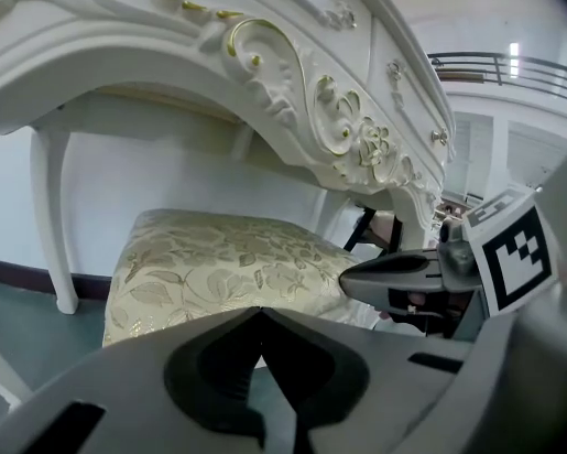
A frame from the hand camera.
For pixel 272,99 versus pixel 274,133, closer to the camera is pixel 272,99.
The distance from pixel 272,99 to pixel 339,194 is 64.9 cm.
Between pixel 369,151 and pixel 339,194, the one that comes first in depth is pixel 369,151.
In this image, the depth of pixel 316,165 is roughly 12.1 cm.
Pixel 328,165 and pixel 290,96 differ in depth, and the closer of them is pixel 290,96.
